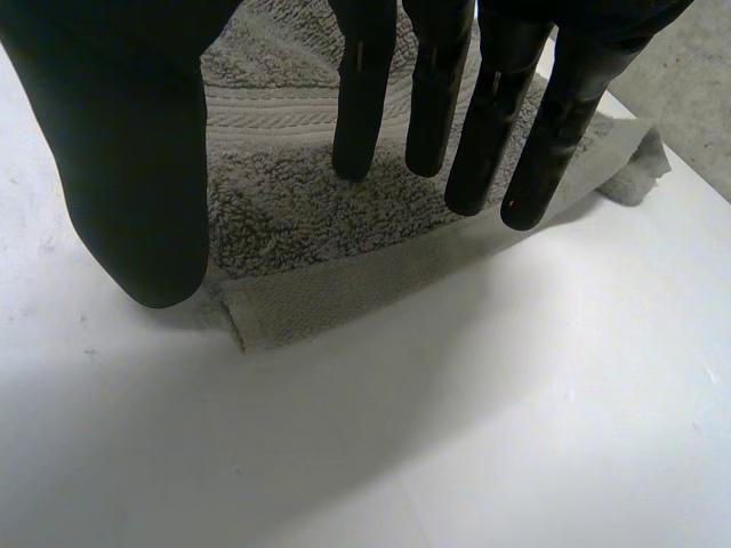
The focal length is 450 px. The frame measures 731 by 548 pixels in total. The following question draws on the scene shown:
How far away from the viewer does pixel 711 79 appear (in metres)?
0.479

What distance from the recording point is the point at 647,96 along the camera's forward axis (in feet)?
1.726

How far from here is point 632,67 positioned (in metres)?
0.535

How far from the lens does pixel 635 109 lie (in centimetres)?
53.6

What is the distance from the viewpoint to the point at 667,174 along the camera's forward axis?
0.437 metres

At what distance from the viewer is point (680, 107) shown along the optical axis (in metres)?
0.503

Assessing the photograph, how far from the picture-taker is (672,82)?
19.90 inches

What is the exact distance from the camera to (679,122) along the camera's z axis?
50.5 cm

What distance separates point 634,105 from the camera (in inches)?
21.11

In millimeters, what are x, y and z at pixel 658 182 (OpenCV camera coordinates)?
(271, -80, 406)
